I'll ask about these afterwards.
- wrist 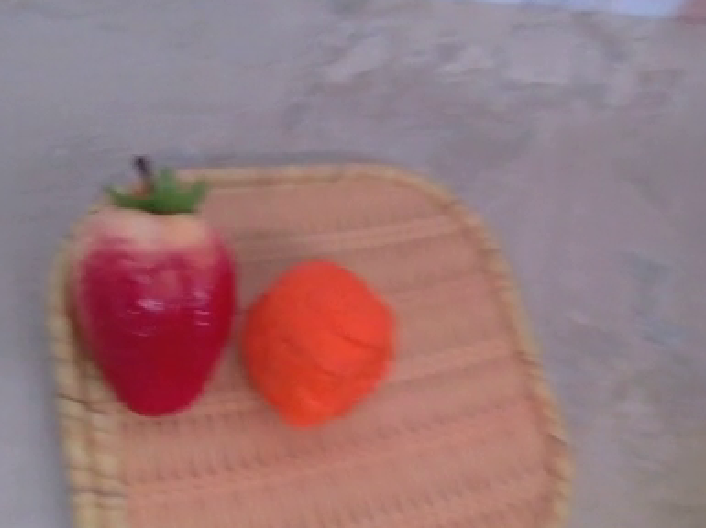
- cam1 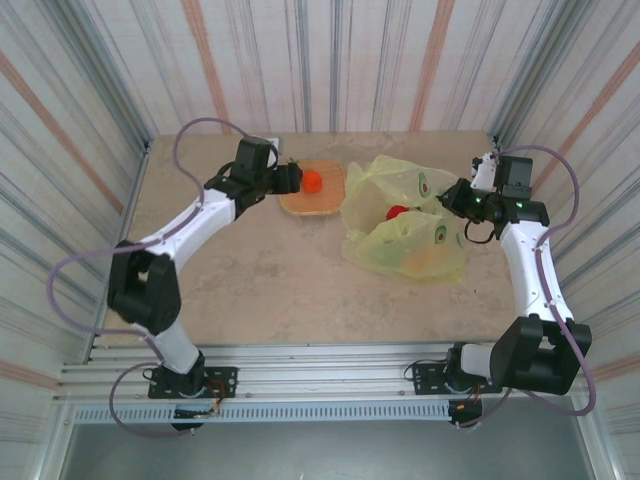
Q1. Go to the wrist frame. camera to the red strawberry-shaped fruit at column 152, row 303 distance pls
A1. Roughly 24.0 cm.

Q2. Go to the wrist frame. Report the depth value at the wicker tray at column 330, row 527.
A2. Roughly 27.5 cm.

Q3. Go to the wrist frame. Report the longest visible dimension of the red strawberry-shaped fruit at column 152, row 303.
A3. Roughly 8.1 cm.

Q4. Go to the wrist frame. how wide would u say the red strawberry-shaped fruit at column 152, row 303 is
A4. Roughly 5.7 cm.

